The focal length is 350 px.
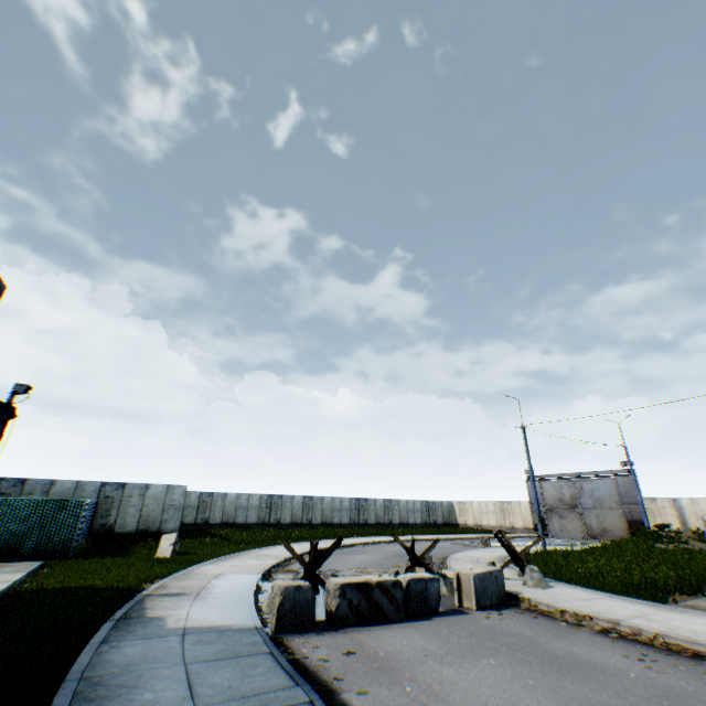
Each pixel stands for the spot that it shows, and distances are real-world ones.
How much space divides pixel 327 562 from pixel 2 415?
14129 mm

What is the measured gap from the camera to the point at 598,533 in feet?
112

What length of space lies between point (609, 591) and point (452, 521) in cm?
4130

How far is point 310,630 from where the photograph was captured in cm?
764

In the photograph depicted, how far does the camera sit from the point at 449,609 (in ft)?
31.1

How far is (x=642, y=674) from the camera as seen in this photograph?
5883 millimetres

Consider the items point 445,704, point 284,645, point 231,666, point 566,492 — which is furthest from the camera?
point 566,492

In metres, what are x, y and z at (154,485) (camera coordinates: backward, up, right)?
(-23.05, -8.68, -12.93)

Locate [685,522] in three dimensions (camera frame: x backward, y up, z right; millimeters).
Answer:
(-28781, -13806, 27117)

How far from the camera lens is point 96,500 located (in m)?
20.5

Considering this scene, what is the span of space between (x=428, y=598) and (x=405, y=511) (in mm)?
39687

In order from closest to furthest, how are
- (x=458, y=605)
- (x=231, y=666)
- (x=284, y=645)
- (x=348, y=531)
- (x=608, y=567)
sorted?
(x=231, y=666), (x=284, y=645), (x=458, y=605), (x=608, y=567), (x=348, y=531)

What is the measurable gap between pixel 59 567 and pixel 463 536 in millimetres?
30772

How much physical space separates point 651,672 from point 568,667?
4.40 feet

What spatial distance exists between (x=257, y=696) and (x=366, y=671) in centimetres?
207

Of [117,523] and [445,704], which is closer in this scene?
[445,704]

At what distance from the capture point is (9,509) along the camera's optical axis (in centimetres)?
1492

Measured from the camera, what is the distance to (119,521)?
848 inches

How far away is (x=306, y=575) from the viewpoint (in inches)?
403

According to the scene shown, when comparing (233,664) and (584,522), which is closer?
(233,664)

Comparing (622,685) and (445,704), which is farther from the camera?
(622,685)

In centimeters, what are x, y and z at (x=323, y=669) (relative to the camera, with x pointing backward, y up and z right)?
(-583, -522, -48)

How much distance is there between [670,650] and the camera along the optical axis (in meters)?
6.97
